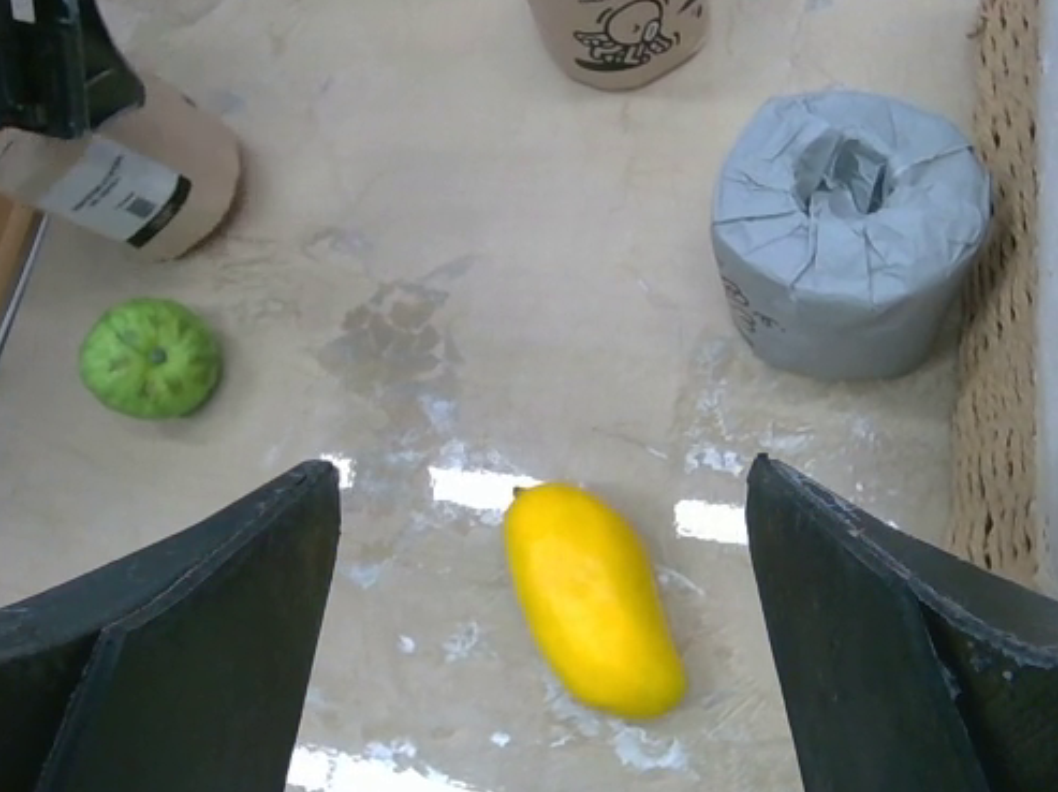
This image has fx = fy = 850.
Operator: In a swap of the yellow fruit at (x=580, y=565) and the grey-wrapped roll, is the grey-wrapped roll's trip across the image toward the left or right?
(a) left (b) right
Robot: a
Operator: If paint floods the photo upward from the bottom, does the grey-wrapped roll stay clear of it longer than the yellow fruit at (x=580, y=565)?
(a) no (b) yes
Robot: b
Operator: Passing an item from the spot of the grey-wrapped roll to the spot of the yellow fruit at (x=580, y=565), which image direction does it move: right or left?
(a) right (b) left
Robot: b
